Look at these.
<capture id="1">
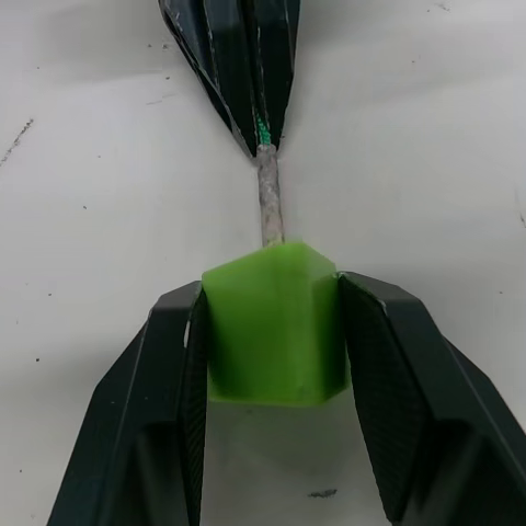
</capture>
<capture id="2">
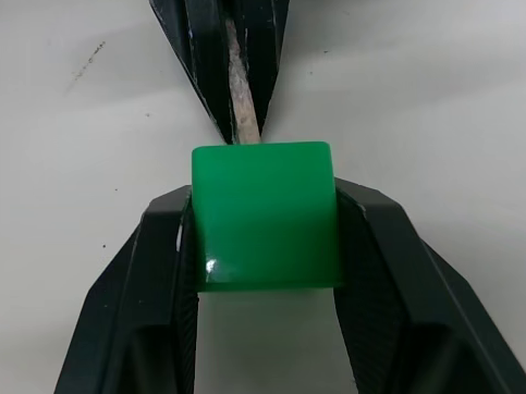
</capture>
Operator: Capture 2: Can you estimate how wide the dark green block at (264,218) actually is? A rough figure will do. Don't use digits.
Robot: twenty-six millimetres
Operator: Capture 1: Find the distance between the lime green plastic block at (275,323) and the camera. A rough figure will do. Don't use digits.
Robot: seventy-nine millimetres
